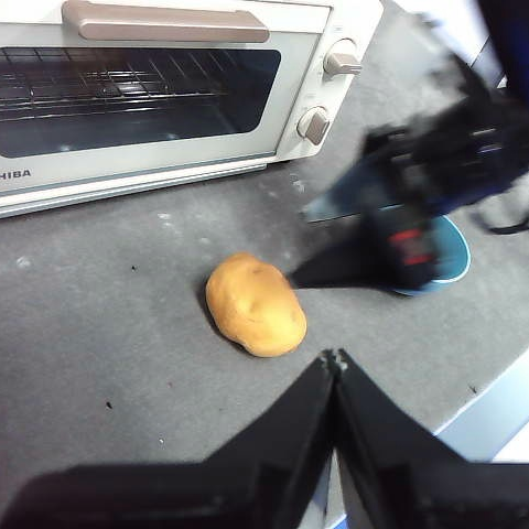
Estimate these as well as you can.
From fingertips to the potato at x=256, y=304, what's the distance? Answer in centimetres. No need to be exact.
27 cm
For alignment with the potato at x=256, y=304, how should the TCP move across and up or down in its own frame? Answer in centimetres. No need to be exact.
left: 6 cm, down: 9 cm
